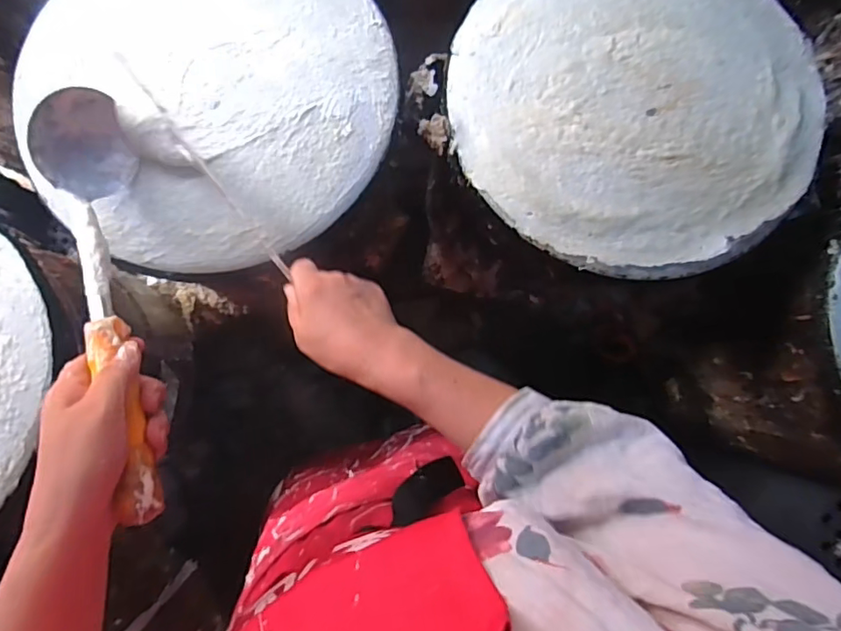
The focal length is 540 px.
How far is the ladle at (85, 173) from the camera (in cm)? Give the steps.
Opposite edges: (60, 90), (163, 510)
True size ≈ 33.4 cm
Size in pixels = √((163 − 60)² + (510 − 90)²) = 432 px
Depth = focal length × true size ÷ size in pixels = 540 × 33.4 ÷ 432 = 41.8 cm
